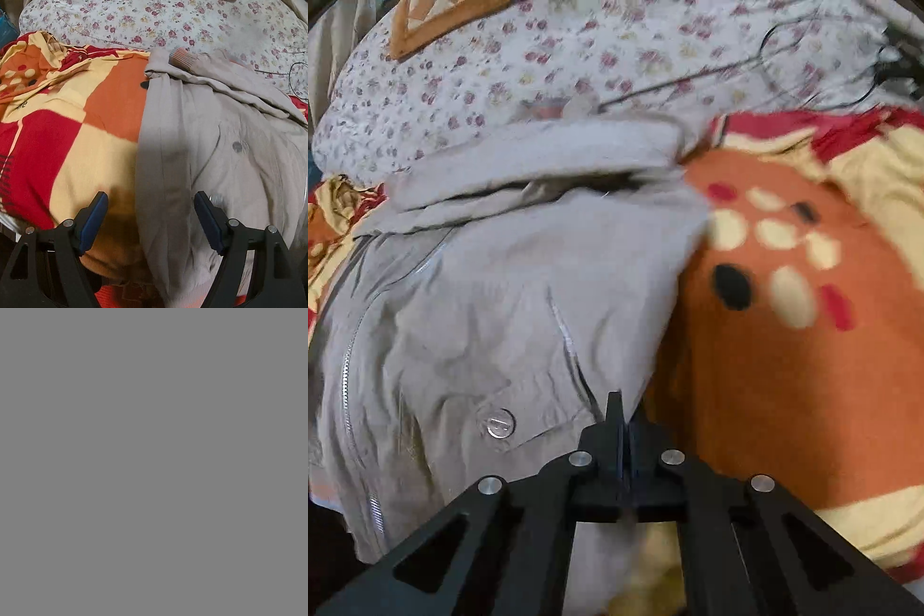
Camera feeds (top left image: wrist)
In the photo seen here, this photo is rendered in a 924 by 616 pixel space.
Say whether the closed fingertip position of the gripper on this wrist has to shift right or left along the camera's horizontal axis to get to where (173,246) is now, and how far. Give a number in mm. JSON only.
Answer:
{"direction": "right", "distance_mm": 19}

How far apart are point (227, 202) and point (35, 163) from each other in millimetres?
216

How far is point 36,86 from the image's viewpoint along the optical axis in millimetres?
233

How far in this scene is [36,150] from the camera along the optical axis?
136mm

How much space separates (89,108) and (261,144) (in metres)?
0.244

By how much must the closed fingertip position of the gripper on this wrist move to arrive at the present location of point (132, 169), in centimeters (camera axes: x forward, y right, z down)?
(1.8, -1.9, -2.0)

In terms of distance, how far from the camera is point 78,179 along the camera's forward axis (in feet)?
0.441

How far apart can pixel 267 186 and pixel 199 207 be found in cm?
11.4

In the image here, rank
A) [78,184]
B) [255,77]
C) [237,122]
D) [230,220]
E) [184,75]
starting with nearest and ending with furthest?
[230,220]
[78,184]
[237,122]
[184,75]
[255,77]

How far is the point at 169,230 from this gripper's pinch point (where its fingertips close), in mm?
38

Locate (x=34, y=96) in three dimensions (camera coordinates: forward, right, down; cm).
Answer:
(21.2, -25.1, -12.1)

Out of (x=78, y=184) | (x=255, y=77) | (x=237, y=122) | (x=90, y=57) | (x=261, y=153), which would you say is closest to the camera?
(x=78, y=184)

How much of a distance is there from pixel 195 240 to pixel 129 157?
0.348 feet

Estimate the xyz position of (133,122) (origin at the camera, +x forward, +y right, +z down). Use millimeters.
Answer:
(177, -25, -39)

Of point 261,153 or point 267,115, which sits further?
point 267,115

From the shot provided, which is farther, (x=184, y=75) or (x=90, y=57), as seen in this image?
(x=90, y=57)

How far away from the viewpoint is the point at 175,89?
0.200 meters

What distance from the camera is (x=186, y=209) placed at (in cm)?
11.8

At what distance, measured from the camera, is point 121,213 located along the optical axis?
12.6cm

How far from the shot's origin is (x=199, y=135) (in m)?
0.161

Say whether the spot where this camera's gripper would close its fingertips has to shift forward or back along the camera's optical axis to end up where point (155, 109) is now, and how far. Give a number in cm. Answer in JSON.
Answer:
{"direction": "forward", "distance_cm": 4.3}

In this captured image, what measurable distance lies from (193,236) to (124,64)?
0.350 metres

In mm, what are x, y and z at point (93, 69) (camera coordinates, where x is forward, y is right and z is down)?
(244, -122, -173)

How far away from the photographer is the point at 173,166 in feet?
0.450

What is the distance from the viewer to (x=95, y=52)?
35.7cm

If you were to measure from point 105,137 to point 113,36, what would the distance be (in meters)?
0.409
